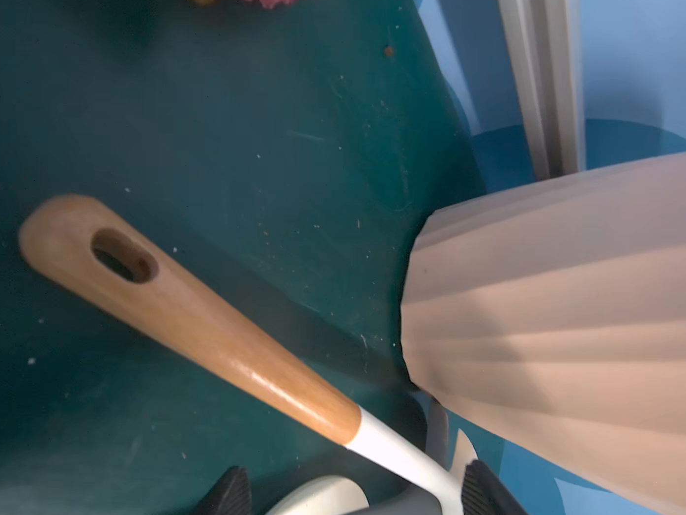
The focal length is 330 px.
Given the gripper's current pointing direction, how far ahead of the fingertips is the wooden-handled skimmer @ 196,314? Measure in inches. Roughly 0.9 in
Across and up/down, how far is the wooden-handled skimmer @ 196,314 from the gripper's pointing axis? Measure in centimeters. 4.8 cm to the left and 3.5 cm up
